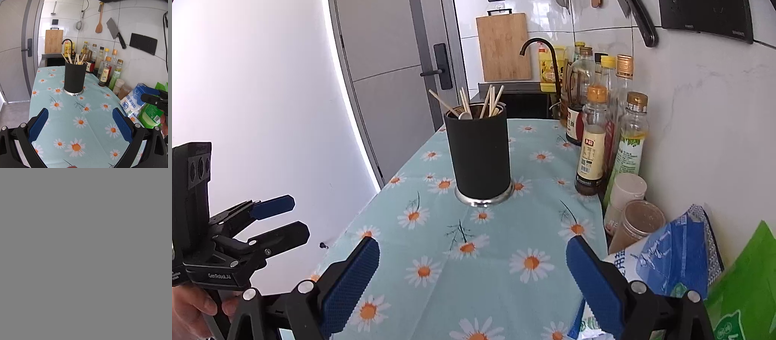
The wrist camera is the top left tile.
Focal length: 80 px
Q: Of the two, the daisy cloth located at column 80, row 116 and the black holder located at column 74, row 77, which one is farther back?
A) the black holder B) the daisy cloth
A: A
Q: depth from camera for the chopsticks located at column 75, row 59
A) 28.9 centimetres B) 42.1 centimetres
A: B
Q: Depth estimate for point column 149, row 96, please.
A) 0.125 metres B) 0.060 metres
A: A
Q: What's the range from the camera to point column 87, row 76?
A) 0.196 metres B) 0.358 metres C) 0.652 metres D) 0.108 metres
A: C
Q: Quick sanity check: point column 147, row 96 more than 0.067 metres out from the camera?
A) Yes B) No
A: A
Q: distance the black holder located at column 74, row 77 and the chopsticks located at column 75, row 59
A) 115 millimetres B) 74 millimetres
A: A
